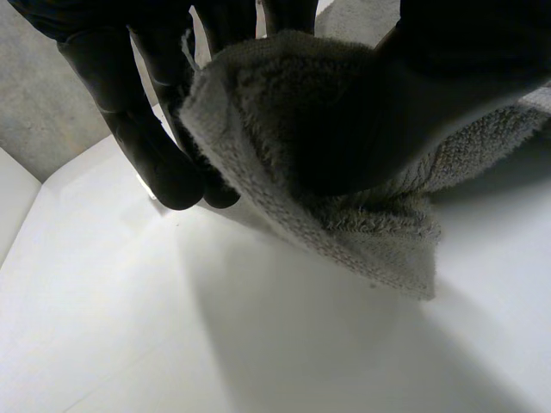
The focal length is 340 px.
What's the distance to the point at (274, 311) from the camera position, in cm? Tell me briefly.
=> Along the camera's viewing axis, the point at (274, 311) is 15.0 centimetres out.
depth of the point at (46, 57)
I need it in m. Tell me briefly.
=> The camera sees the point at (46, 57) at a depth of 0.533 metres.
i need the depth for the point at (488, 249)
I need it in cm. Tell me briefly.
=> The point at (488, 249) appears at a camera distance of 12.4 centimetres.
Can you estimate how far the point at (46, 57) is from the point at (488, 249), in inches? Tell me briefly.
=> The distance of the point at (488, 249) from the point at (46, 57) is about 25.8 inches.
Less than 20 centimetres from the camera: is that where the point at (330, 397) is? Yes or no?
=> yes
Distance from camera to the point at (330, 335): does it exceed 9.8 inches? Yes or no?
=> no
